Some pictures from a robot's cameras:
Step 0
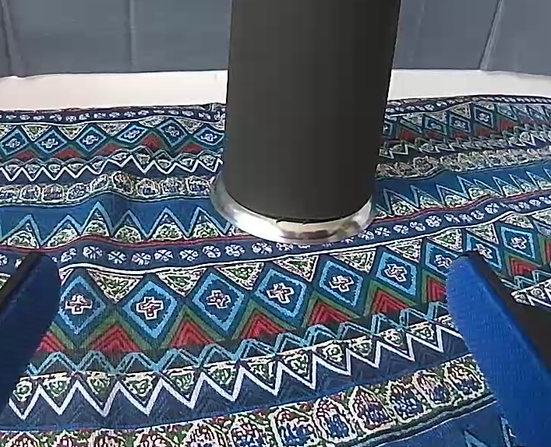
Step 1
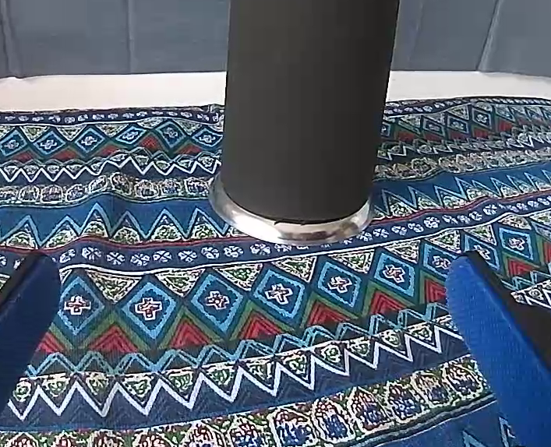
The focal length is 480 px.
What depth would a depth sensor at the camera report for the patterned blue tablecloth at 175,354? 8.8 inches.
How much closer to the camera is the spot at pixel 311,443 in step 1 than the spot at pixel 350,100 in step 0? 3.2 inches.
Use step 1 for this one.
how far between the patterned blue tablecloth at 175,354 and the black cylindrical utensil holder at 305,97 6.1 inches.
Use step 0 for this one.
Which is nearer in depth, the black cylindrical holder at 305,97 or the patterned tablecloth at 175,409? The patterned tablecloth.
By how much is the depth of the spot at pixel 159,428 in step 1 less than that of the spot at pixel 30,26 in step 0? 11.3 inches.
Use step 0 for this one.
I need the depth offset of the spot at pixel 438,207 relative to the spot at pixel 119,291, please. 4.1 inches.
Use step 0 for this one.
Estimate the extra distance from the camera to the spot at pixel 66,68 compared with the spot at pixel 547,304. 9.9 inches.
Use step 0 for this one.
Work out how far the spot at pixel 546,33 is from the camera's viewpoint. 27.5 inches.
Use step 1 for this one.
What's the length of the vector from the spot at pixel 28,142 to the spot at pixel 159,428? 11.9 inches.
